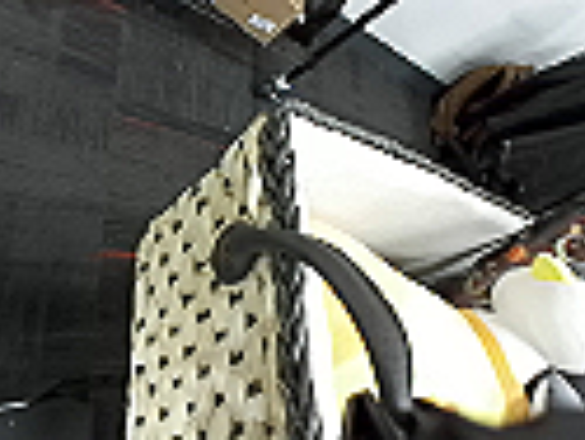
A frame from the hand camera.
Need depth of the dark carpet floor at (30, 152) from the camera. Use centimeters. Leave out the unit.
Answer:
76
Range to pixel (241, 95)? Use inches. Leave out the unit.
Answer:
44
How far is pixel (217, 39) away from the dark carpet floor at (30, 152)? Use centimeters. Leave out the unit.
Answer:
57
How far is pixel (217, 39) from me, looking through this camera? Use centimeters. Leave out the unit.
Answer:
111
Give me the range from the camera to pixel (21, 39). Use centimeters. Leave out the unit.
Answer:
80
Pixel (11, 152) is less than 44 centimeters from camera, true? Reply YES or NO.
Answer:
NO.
